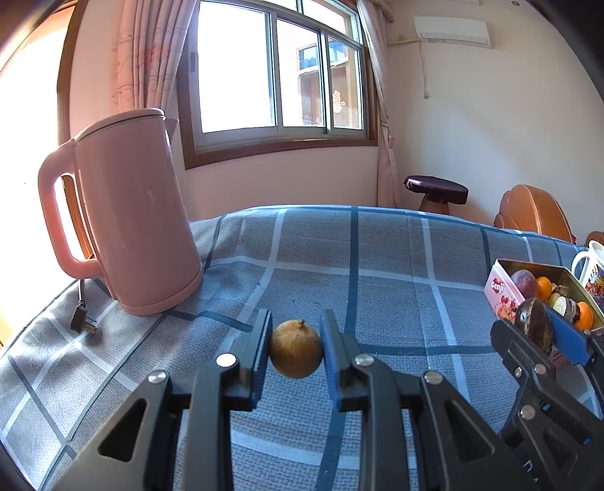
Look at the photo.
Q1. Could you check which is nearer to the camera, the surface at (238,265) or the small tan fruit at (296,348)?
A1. The small tan fruit at (296,348).

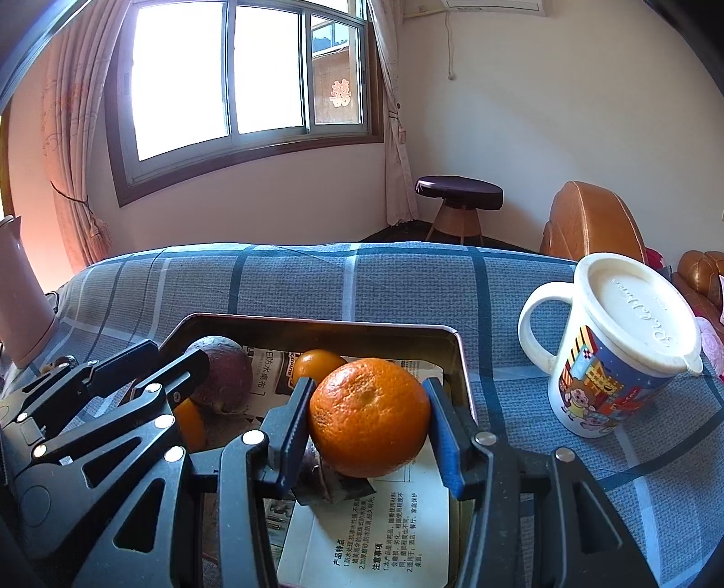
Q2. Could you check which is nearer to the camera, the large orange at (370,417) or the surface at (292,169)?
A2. The large orange at (370,417).

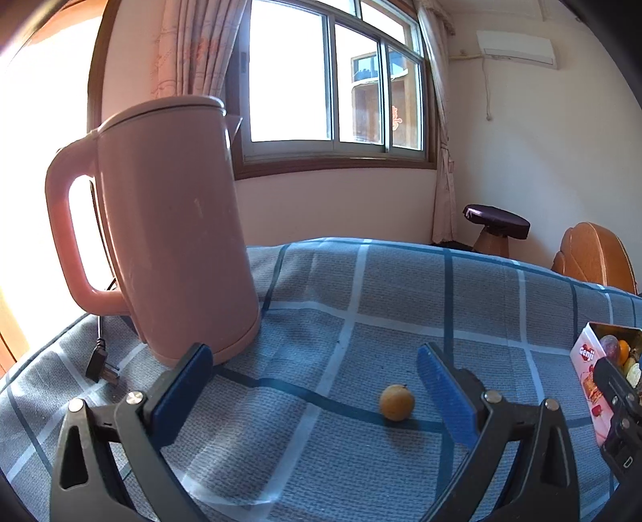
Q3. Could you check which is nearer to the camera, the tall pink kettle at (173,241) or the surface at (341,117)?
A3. The tall pink kettle at (173,241).

